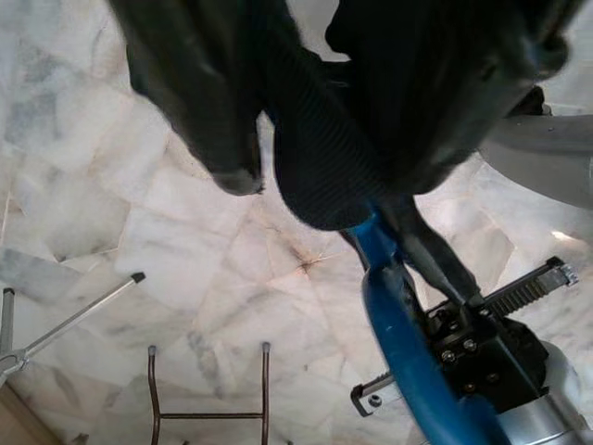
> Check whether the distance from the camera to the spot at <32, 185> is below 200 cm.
yes
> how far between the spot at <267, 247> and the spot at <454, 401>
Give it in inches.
37.4
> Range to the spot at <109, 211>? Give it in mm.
1005
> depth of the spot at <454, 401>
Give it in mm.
100
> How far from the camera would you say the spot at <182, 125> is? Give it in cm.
7.0
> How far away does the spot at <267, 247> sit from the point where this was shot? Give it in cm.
104.2
